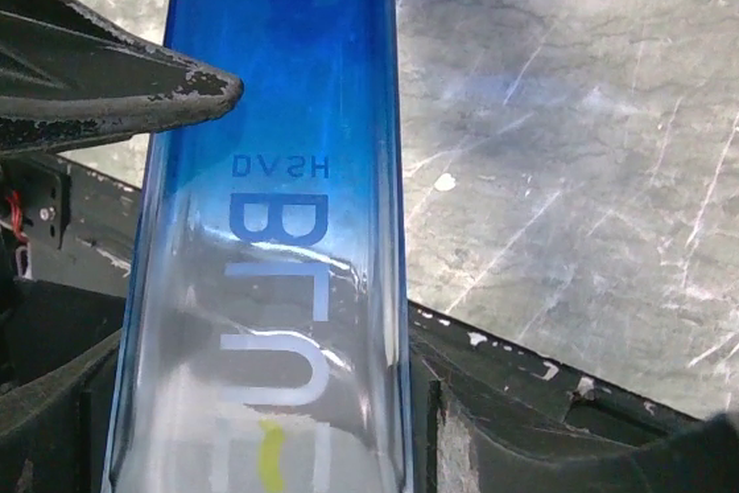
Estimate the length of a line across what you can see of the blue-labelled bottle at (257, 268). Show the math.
True size ≈ 5.7 cm
Endpoints: (133, 268), (403, 268)
Size in pixels = 403 - 133 = 270 px
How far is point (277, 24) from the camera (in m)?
0.143
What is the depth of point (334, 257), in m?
0.122
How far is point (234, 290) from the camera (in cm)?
11.9
